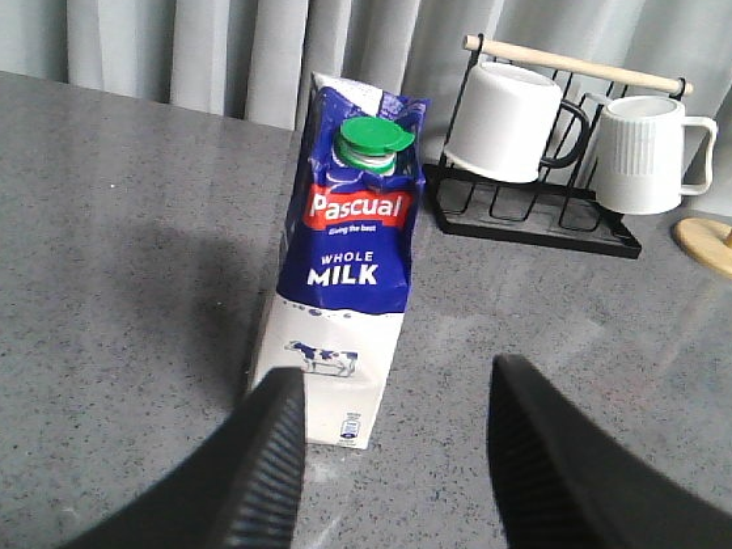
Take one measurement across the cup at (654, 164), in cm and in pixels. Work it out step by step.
Actual span ~ 11.5 cm
Opposite edges: (650, 213), (660, 97)
Span in the image = sqrt((660 - 650)**2 + (213 - 97)**2) = 116 px
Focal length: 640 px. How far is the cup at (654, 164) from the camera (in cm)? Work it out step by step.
Distance from the camera = focal length * actual span / span in the image = 640 * 11.5 / 116 = 63.4 cm
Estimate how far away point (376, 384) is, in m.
0.358
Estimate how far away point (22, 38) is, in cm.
68.5
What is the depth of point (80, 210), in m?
0.514
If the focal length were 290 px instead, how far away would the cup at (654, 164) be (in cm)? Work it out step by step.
Distance from the camera = focal length * actual span / span in the image = 290 * 11.5 / 116 = 28.8 cm
